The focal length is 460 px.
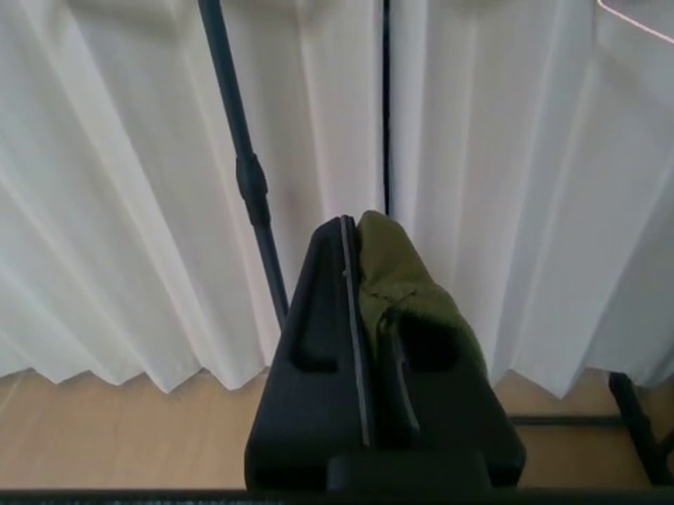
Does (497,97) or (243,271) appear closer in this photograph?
(497,97)

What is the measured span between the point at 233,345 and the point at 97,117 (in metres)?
0.624

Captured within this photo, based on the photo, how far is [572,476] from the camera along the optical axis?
3.429 ft

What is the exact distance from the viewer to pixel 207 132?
2.341ft

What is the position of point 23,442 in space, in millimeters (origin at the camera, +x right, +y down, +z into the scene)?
(-857, 521, 1214)

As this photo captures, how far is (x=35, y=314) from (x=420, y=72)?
1030 millimetres

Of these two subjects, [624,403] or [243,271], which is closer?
[243,271]

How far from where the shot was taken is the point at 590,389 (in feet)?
3.838

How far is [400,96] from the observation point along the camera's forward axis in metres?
0.612

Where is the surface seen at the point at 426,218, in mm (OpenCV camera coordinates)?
(152, -59, 788)

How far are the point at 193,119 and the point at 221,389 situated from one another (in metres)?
0.825

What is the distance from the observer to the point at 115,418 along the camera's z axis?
1.236m

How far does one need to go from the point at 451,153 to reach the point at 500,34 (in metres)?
0.186

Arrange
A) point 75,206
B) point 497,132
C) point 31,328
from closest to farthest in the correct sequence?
1. point 497,132
2. point 75,206
3. point 31,328

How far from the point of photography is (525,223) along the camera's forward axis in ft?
2.589

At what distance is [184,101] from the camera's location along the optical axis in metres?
0.670

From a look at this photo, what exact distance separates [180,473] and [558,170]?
3.545ft

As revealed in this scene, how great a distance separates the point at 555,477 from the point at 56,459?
124.1cm

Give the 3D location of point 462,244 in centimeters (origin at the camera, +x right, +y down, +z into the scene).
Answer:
(23.8, -1.5, 87.5)

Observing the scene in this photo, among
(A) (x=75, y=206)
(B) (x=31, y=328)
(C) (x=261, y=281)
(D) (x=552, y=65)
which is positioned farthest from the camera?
(B) (x=31, y=328)

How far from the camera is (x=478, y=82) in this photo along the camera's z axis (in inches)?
25.43

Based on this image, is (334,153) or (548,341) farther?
(548,341)

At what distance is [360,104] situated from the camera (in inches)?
24.87
